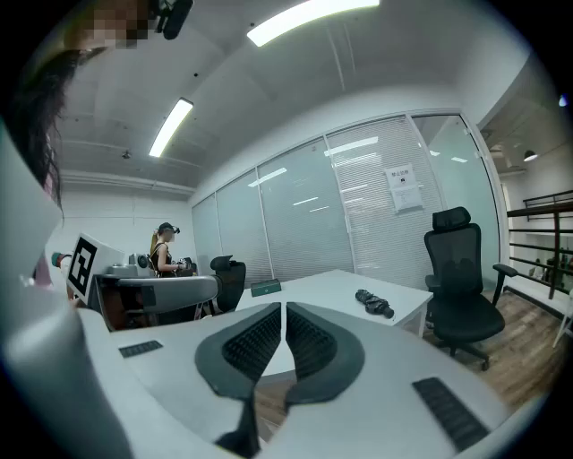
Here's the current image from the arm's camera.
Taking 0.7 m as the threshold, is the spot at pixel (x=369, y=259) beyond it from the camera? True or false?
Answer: true
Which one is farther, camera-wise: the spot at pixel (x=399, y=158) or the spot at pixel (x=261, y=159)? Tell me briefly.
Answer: The spot at pixel (x=261, y=159).
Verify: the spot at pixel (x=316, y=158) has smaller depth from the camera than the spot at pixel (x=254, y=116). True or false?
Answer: true
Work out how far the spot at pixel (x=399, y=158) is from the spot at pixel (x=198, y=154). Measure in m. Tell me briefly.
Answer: My estimate is 3.66 m.
